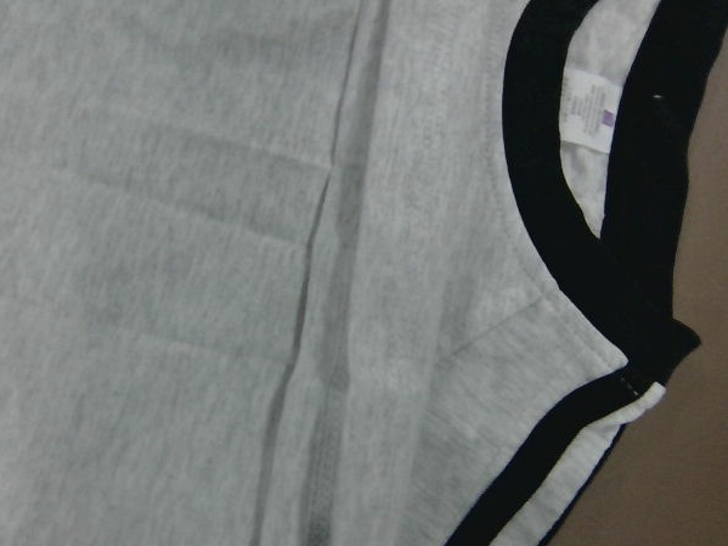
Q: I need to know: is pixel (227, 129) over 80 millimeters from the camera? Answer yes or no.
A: Yes.
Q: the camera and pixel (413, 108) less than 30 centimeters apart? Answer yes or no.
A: Yes.
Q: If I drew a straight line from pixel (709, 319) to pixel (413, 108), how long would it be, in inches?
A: 5.1 inches.
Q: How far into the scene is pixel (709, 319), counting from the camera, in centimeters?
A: 19.8 centimeters.
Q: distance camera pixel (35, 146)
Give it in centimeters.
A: 17.6 centimeters.
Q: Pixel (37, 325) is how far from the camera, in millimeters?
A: 171 millimeters.
